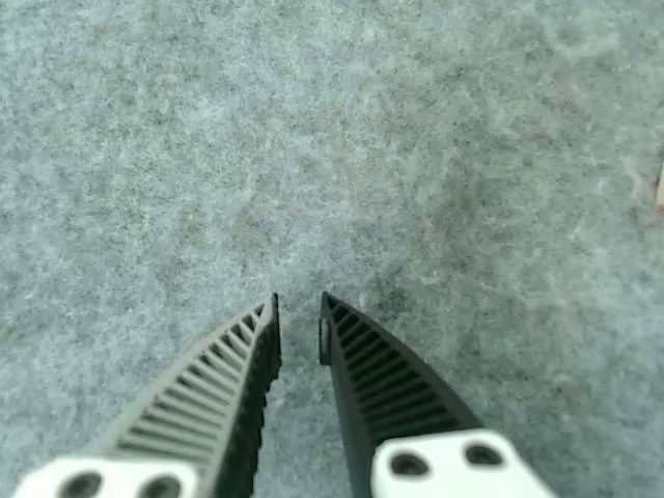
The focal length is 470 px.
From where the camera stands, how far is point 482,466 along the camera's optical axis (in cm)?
7.4

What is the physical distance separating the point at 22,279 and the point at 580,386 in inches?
6.73

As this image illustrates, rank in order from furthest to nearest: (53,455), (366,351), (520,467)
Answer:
(53,455) → (366,351) → (520,467)

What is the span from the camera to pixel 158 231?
0.15 meters

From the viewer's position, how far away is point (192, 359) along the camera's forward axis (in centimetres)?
10.0

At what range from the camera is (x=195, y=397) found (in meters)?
0.09

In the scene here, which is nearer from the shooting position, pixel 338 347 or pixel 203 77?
pixel 338 347

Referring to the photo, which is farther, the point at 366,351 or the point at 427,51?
the point at 427,51

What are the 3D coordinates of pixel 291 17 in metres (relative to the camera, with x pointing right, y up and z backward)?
(-0.011, 0.078, -0.163)

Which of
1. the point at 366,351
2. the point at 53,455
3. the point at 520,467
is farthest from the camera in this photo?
the point at 53,455

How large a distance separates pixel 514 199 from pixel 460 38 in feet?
0.19

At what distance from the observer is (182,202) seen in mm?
150

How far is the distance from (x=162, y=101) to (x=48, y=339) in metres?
0.08

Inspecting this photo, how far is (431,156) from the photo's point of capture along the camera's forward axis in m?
0.15

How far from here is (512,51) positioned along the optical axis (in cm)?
16.1

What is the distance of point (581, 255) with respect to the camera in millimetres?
147

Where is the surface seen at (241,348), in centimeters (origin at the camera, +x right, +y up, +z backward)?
(-1.8, -2.3, -10.5)

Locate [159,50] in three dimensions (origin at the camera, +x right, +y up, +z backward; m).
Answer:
(-0.055, 0.065, -0.160)

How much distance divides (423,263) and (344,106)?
0.190 ft

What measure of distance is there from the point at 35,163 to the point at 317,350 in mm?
108

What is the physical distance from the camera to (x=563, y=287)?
0.14 meters

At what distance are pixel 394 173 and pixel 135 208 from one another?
0.274 ft

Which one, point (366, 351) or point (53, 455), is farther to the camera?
point (53, 455)
